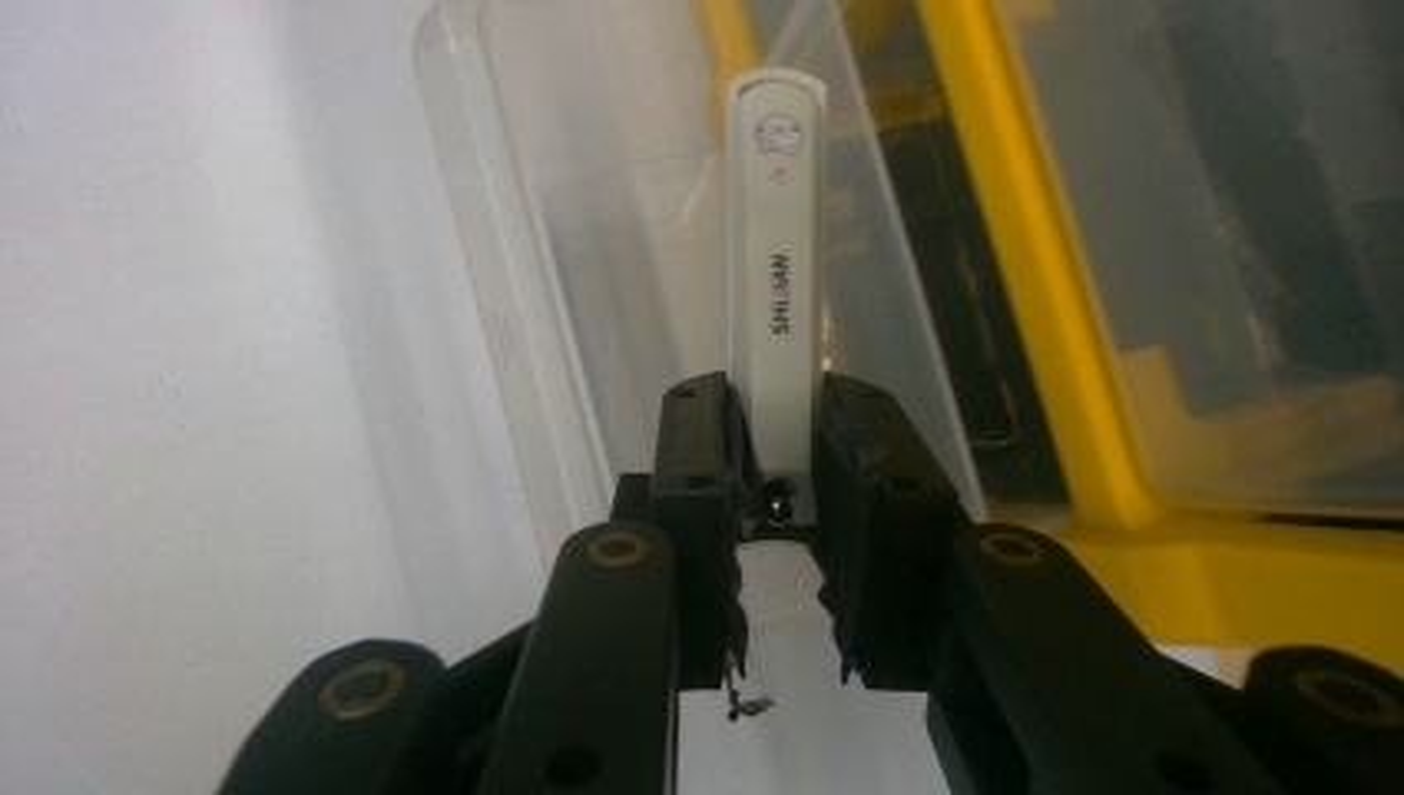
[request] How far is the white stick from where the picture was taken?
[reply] 86 mm from the camera.
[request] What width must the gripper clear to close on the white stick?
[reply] Probably around 10 mm.
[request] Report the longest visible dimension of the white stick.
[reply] I'd say 51 mm.
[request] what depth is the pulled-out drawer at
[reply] Somewhere near 119 mm.
